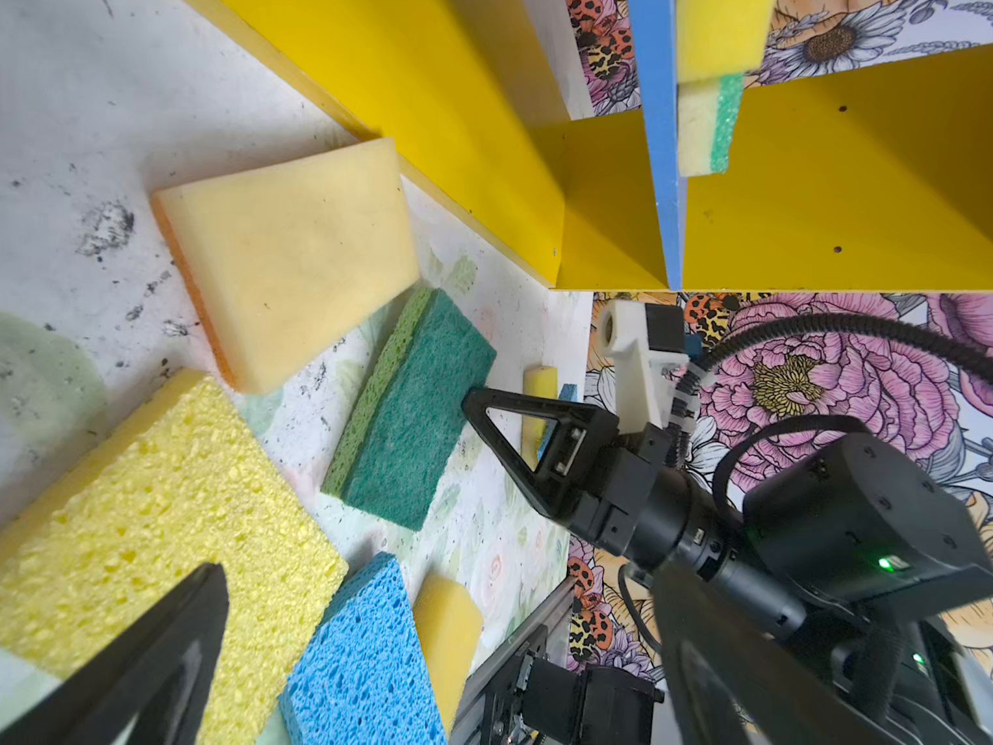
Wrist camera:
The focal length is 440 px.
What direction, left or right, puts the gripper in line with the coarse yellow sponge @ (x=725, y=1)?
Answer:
right
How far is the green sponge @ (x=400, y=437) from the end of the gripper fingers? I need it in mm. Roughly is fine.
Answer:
145
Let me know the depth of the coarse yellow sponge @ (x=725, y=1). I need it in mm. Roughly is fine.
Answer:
131
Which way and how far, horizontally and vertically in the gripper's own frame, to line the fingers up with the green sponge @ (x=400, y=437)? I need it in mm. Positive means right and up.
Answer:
[-21, -63]
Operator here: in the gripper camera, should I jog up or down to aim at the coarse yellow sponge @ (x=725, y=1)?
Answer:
up
